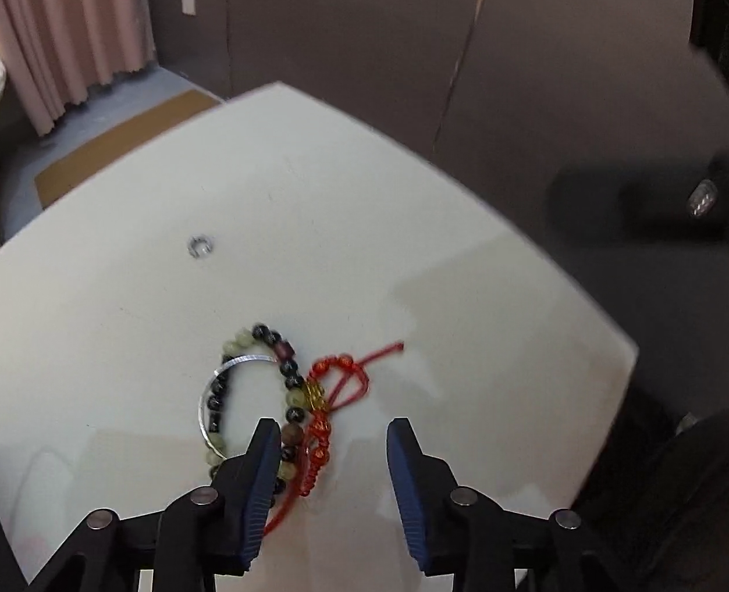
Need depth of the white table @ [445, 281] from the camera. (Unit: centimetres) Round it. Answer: roughly 19 cm
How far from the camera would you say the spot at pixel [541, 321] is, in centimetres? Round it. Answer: roughly 19 cm
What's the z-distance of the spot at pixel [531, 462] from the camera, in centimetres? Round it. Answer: roughly 15 cm
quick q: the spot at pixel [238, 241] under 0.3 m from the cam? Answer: yes
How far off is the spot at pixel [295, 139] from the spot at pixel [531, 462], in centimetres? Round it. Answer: roughly 25 cm
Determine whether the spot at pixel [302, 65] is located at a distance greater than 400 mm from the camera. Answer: yes
